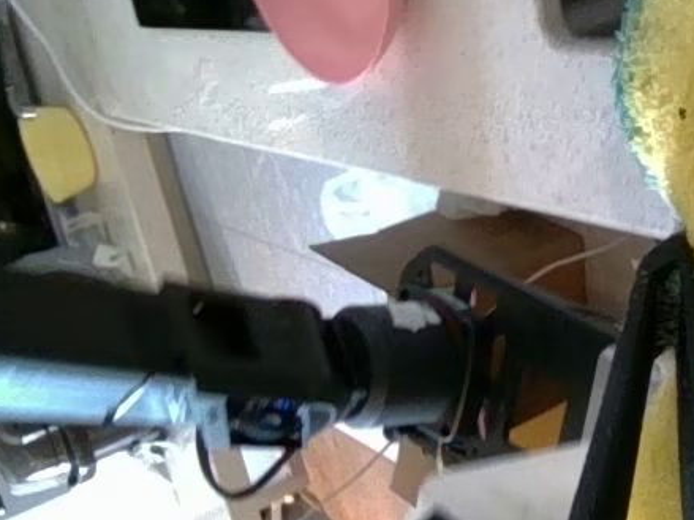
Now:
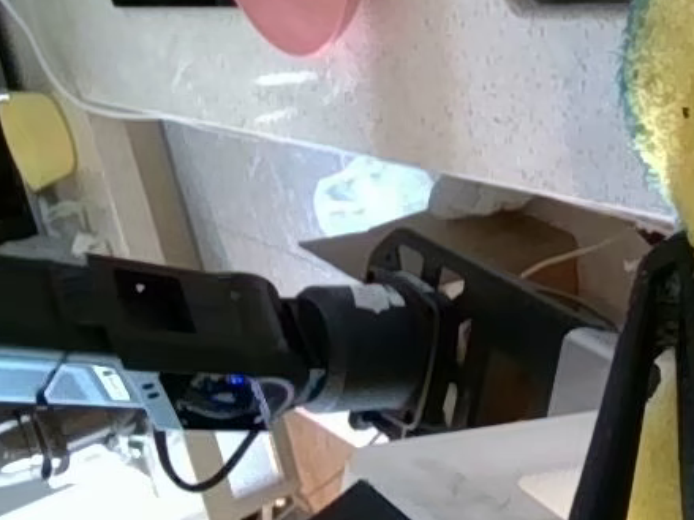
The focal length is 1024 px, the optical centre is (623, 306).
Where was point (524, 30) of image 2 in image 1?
[562, 63]
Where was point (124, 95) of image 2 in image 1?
[148, 112]
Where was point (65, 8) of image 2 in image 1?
[88, 27]
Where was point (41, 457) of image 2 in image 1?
[69, 465]
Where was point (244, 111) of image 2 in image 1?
[273, 131]
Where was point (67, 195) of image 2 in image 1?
[87, 206]
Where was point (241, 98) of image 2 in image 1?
[270, 119]
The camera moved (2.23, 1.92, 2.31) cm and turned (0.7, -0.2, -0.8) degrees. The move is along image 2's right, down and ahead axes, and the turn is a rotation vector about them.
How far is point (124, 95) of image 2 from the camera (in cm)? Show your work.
In image 1: (148, 112)
Lens distortion: small
Corrected for the turn = (148, 112) rotated by (-0.7, 0.2, 0.8) degrees = (156, 119)
Shift in x = 156 - 124 = 32 px
Pixels from centre = 156 - 623 = -467 px
Depth = (focal length · move right - pixels from centre · move ahead) / shift = (1024 · 2.23 - (-467) · 2.31) / 32 = (2283.52 - (-1078.77)) / 32 = 3362.29 / 32 = 105.1 cm
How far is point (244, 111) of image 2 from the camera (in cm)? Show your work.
In image 1: (273, 131)
Lens distortion: small
Corrected for the turn = (273, 131) rotated by (-0.7, 0.2, 0.8) degrees = (280, 139)
Shift in x = 280 - 244 = 36 px
Pixels from centre = 280 - 623 = -343 px
Depth = (focal length · move right - pixels from centre · move ahead) / shift = (1024 · 2.23 - (-343) · 2.31) / 36 = (2283.52 - (-792.33)) / 36 = 3075.85 / 36 = 85.4 cm
